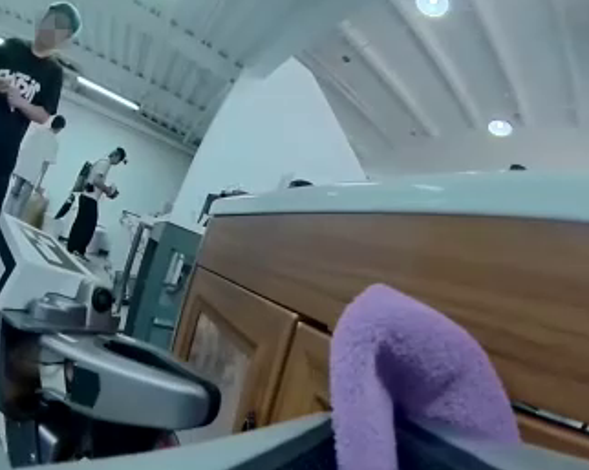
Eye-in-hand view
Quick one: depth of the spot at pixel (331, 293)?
The estimated depth of the spot at pixel (331, 293) from the camera is 6.4 inches.
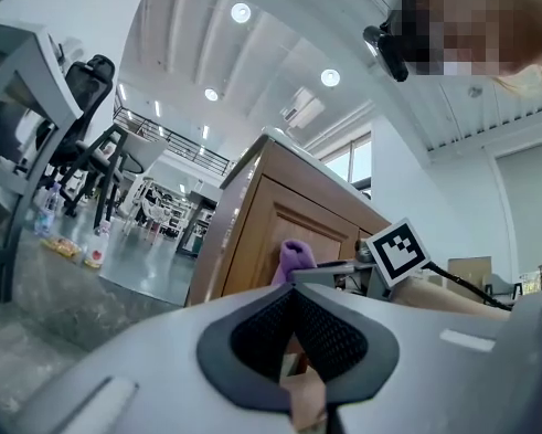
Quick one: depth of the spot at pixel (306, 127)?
The estimated depth of the spot at pixel (306, 127) from the camera is 237.5 inches.
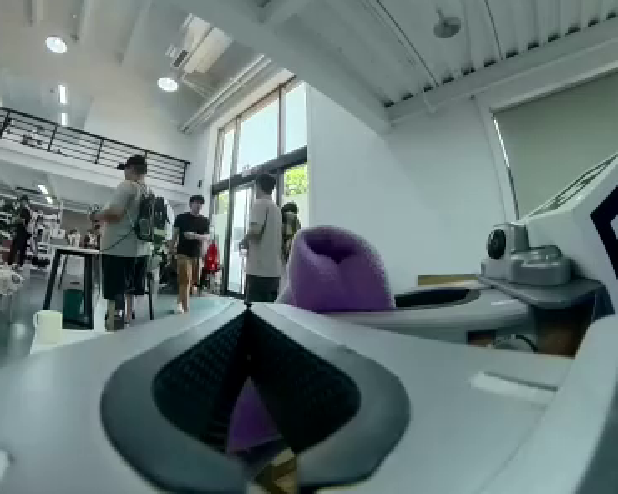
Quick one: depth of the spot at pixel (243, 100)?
The estimated depth of the spot at pixel (243, 100) from the camera is 213.5 inches.
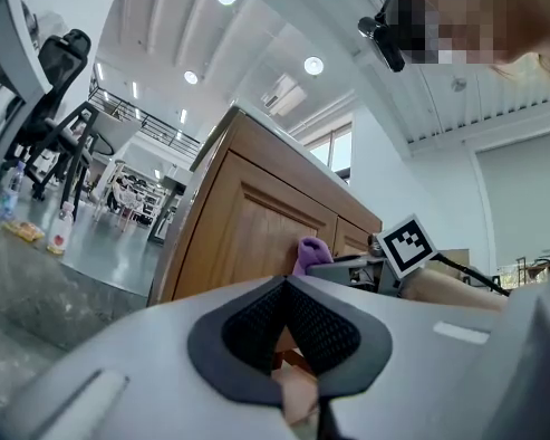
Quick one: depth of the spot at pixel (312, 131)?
The estimated depth of the spot at pixel (312, 131) from the camera is 220.2 inches.
